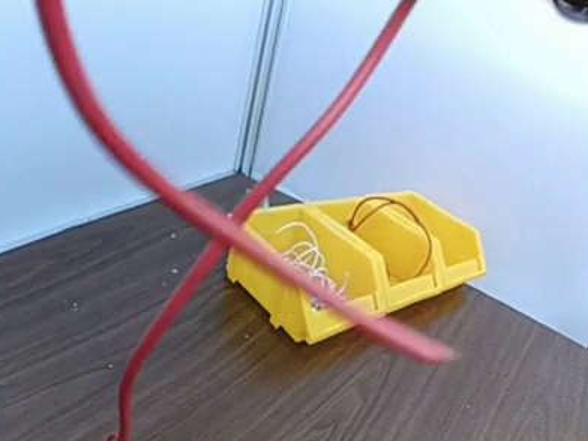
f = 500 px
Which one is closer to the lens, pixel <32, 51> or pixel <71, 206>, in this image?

It looks like pixel <32, 51> is nearer.

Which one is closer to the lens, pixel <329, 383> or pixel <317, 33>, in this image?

It looks like pixel <329, 383> is nearer.

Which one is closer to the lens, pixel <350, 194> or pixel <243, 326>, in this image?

It looks like pixel <243, 326> is nearer.

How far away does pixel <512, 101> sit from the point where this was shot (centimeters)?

Roughly 69.4 cm from the viewpoint.

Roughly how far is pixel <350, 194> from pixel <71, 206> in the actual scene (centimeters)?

About 47.2 cm, straight-line.

